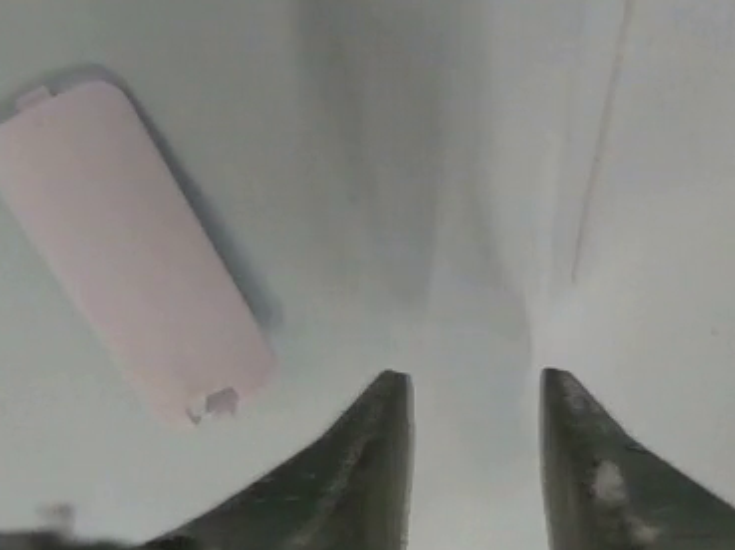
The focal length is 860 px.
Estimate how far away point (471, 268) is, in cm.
15.6
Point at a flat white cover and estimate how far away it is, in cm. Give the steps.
Position in the image: (126, 242)
Edge pixels: (28, 89), (240, 400)
Size in the image = sqrt((240 - 28)**2 + (400 - 89)**2) = 376 px
Real size ~ 6.6 cm
Depth = focal length * real size / size in the image = 860 * 6.6 / 376 = 15.1 cm
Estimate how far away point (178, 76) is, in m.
0.139
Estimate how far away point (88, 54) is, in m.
0.136
